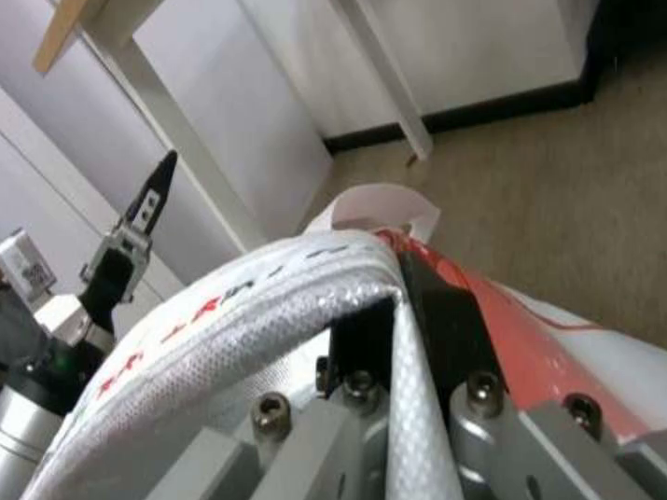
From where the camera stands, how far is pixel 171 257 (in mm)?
1400

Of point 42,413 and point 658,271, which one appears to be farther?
point 658,271

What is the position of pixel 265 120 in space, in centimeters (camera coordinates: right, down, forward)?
(-22.2, -31.6, 150.8)

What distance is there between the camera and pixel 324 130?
5.419 ft

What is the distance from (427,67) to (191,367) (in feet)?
3.893

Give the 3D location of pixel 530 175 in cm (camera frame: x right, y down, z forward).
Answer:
(43.8, -12.3, 99.0)

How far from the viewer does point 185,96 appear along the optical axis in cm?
133.5

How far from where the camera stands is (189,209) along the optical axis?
4.631 feet

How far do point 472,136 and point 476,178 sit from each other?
13.7cm

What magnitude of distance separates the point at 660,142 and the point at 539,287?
30.8cm

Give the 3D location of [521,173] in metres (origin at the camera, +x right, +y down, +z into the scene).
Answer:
(0.428, -0.131, 1.013)

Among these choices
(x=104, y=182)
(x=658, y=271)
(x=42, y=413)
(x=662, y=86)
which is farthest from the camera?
(x=104, y=182)

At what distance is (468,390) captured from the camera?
9.6 cm

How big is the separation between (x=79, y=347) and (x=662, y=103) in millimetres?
1017

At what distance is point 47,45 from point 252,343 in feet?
2.300

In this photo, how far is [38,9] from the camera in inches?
44.47

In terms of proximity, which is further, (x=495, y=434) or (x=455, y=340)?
(x=455, y=340)

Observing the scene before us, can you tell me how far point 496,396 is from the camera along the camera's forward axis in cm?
9.4

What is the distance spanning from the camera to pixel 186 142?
2.855ft

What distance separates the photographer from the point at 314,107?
159.9cm

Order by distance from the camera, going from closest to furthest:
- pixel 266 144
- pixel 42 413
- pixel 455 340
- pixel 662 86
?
1. pixel 455 340
2. pixel 42 413
3. pixel 662 86
4. pixel 266 144

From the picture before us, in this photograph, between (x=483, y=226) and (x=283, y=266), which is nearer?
(x=283, y=266)

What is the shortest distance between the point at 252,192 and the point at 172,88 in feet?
1.086
